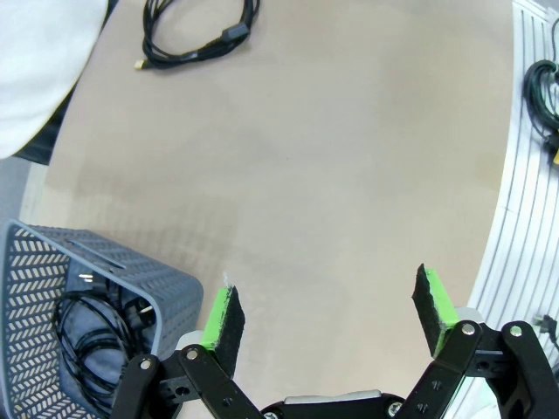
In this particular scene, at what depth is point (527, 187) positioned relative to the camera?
443 mm

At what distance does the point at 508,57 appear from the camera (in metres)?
0.316

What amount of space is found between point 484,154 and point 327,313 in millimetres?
264

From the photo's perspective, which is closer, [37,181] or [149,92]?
[149,92]

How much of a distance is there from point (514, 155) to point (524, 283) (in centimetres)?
22.8

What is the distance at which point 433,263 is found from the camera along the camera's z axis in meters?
0.325

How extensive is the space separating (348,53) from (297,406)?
36.9 centimetres

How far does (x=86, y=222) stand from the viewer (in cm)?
37.2

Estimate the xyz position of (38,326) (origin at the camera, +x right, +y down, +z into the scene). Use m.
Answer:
(-0.328, 0.150, 0.319)

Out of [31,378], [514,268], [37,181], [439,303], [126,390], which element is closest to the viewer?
[126,390]

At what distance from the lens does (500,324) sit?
1.460 ft

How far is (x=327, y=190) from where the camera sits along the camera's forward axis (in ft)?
1.114

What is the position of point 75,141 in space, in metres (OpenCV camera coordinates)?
(-0.294, -0.105, 0.378)

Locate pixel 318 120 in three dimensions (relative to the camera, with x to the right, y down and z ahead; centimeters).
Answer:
(4.1, -10.5, 34.2)

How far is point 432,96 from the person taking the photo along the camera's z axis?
32.9 centimetres

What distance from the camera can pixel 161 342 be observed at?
0.766 feet

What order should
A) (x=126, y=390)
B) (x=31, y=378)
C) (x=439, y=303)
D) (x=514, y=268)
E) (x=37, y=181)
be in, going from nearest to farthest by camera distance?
(x=126, y=390) → (x=439, y=303) → (x=31, y=378) → (x=514, y=268) → (x=37, y=181)

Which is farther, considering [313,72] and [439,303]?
[313,72]

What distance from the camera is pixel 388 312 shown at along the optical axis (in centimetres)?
32.9

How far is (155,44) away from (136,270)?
11.82 inches

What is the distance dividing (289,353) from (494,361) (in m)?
0.289

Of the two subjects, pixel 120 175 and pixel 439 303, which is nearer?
pixel 439 303

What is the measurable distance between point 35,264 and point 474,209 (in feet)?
1.741
